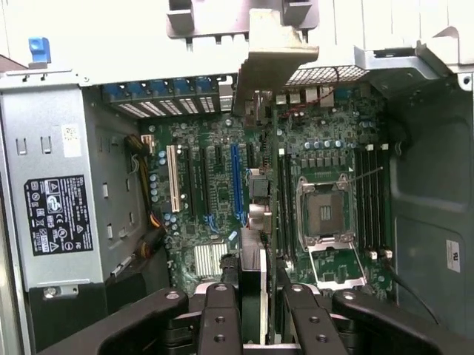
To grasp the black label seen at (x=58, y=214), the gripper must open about 0.05 m.
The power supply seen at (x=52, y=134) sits 0.24 m from the camera.
